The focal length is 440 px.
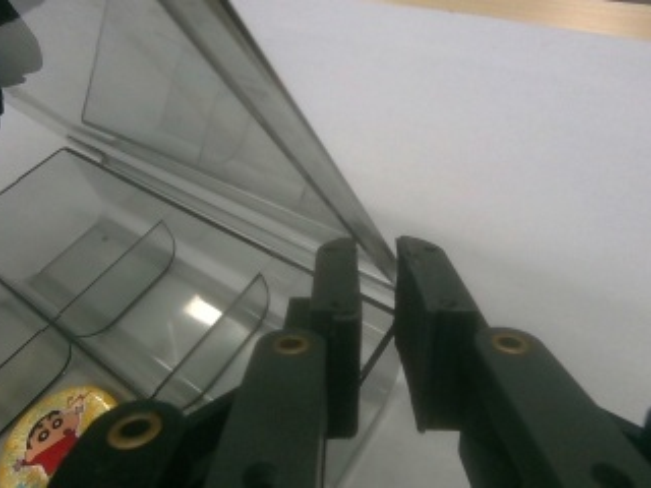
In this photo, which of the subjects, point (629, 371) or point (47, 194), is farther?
point (47, 194)

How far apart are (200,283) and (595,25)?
13.14 inches

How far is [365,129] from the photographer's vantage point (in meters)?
0.263

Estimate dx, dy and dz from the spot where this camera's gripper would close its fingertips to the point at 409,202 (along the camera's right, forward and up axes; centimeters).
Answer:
(3.1, 11.0, 2.7)

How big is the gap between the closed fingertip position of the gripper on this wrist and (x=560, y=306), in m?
0.107

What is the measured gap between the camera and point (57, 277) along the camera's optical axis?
0.219 metres

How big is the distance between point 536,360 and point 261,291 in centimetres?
14.3

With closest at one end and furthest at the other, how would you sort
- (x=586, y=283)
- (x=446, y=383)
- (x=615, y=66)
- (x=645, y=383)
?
(x=446, y=383), (x=645, y=383), (x=586, y=283), (x=615, y=66)

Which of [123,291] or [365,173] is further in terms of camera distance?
[365,173]

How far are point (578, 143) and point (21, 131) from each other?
356mm

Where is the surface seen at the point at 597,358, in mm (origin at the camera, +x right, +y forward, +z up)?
(101, 161, -43)

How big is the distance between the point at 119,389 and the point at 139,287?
4.9 centimetres

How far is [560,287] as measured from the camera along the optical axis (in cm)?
18.2

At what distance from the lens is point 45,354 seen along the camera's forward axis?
0.192 m

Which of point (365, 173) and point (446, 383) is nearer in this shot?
point (446, 383)

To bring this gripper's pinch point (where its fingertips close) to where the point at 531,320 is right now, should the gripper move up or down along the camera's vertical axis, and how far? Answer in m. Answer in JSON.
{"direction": "down", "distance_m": 0.024}

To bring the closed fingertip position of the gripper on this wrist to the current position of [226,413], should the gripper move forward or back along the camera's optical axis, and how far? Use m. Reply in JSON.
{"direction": "back", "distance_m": 0.050}

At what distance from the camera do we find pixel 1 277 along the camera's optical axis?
21.1 centimetres

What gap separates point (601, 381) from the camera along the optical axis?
156mm

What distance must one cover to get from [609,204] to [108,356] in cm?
23.6

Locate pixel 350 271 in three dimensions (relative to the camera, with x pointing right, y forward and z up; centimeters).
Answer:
(0.5, 8.9, -0.5)

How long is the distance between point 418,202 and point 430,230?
0.063ft

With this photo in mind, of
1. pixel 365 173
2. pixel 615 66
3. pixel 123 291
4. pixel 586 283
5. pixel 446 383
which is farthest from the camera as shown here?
pixel 615 66

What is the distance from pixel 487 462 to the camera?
6.2cm

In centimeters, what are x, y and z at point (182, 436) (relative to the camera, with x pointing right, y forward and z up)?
(-1.8, 5.5, -2.4)

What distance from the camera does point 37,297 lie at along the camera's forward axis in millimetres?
213

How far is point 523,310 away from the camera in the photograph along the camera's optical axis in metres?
0.177
